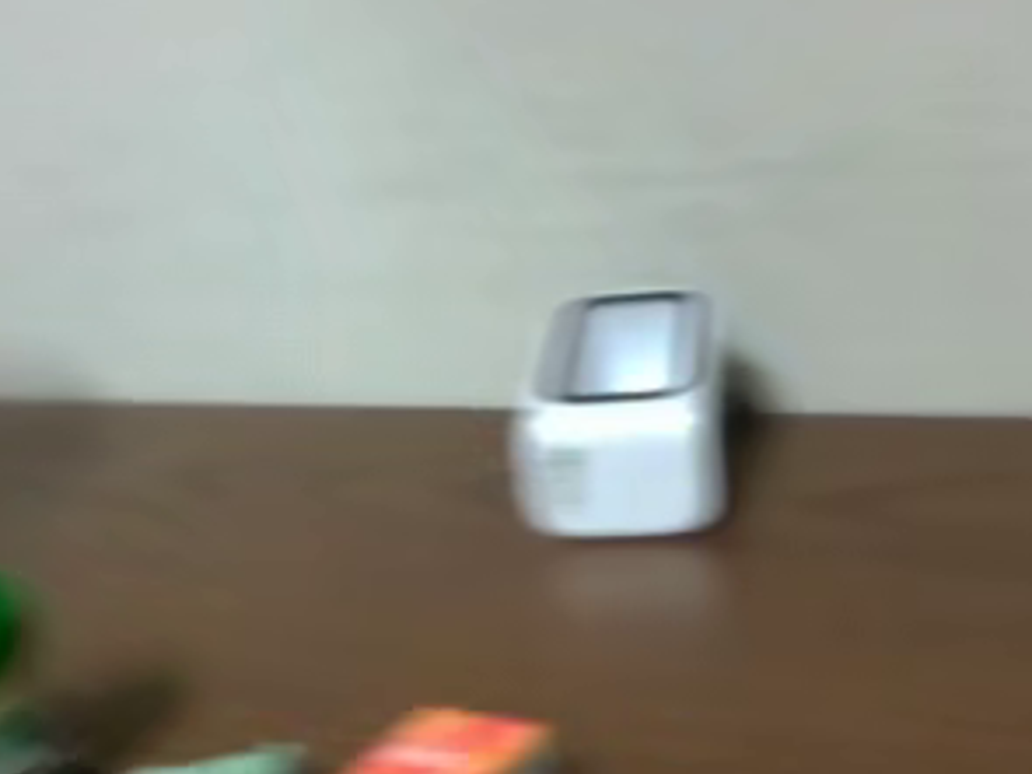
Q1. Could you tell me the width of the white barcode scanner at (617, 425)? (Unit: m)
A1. Roughly 0.095 m.

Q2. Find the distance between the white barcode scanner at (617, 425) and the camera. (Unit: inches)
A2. Around 20.2 in.

